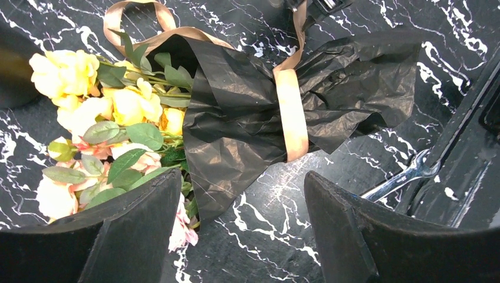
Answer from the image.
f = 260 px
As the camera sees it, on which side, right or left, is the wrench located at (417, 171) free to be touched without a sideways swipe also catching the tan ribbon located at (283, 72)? Right.
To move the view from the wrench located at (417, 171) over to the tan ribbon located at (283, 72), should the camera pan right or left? Left.
